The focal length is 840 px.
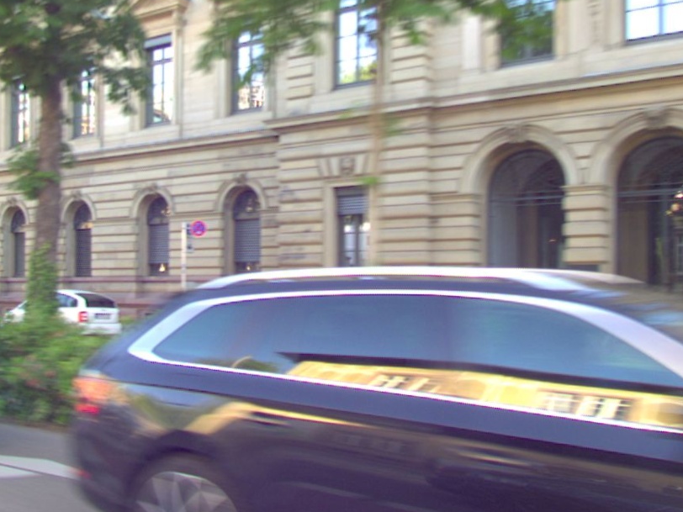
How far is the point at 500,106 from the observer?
19335mm

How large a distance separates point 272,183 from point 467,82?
238 inches

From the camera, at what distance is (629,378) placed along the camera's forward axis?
406 centimetres

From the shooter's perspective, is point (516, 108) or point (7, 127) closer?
point (516, 108)

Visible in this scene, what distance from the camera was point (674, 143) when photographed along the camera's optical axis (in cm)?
2092

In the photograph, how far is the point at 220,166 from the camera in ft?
79.0

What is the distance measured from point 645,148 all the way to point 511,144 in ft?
11.8

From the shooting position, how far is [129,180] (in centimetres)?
2591

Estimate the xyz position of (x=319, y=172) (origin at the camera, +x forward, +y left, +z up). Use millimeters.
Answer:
(21361, 606, 2055)

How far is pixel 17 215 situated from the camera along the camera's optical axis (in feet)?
96.5

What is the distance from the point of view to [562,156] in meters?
22.3

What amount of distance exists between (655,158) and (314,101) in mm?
8017

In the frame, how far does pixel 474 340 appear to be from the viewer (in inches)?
126

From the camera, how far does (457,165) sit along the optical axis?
19761mm

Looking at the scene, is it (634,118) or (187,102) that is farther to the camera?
(187,102)

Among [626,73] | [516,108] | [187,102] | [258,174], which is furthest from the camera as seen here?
[187,102]

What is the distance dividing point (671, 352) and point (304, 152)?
18936 millimetres

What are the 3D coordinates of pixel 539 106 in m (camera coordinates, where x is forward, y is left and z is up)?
(18.92, -4.21, 3.14)

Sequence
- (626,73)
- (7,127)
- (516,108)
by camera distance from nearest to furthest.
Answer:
(626,73), (516,108), (7,127)

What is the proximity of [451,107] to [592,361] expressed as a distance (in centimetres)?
1653

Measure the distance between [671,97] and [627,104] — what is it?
0.80 metres

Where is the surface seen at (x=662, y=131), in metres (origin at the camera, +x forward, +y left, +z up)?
(18.12, -6.43, 2.46)
